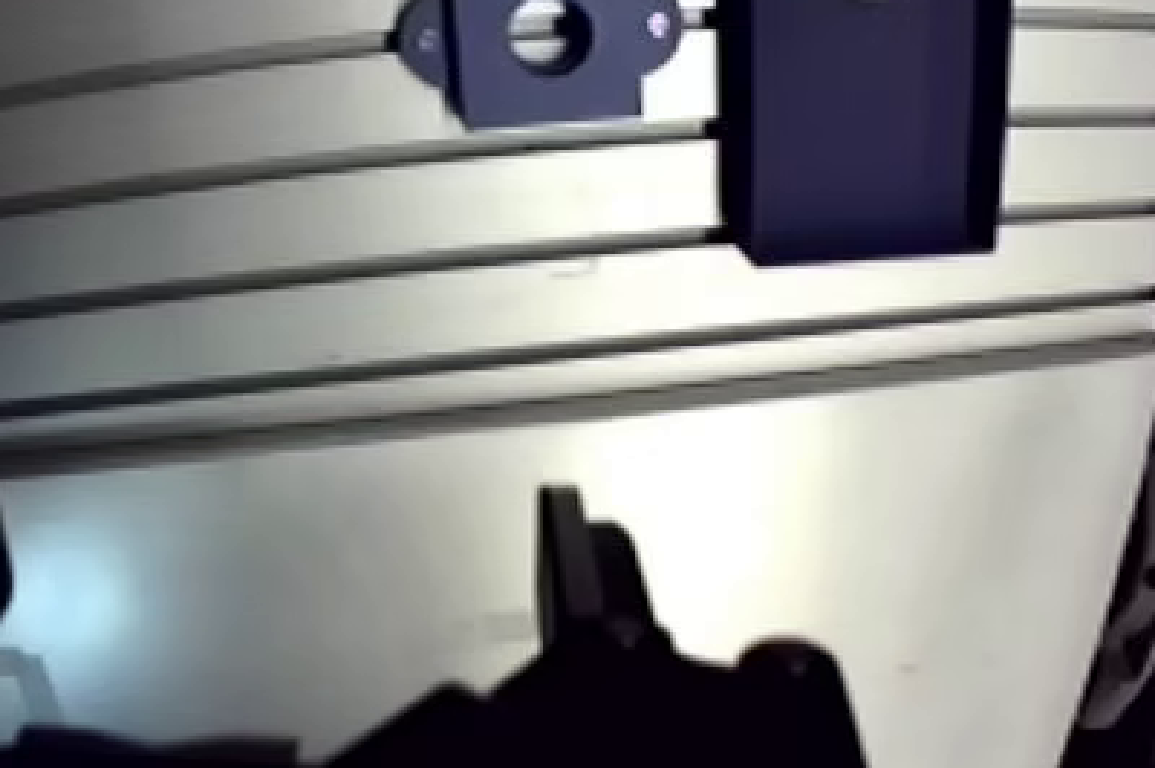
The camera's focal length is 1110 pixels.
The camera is 46.9 centimeters above the work surface.
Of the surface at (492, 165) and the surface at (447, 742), the surface at (447, 742) is higher.
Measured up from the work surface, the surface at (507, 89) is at 2.5 centimeters.
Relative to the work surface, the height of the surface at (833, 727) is 38.7 centimeters.
